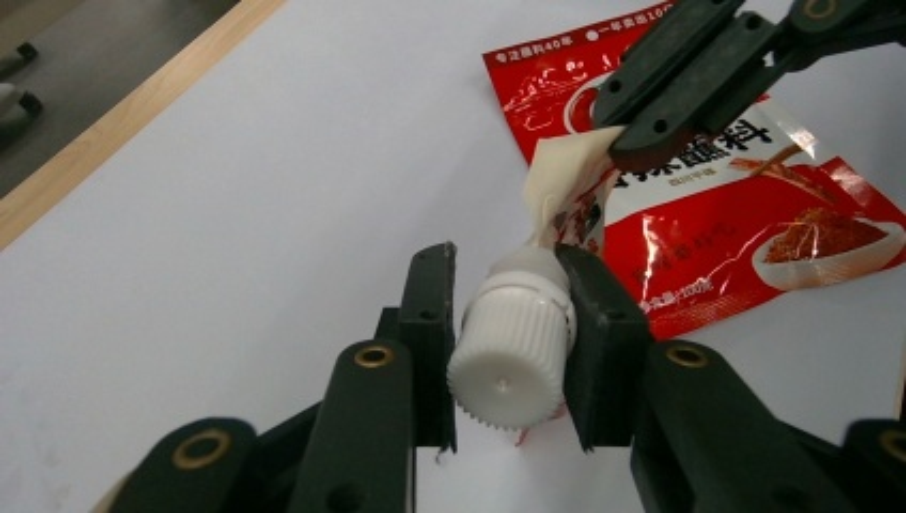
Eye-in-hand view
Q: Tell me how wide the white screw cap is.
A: 1.9 cm.
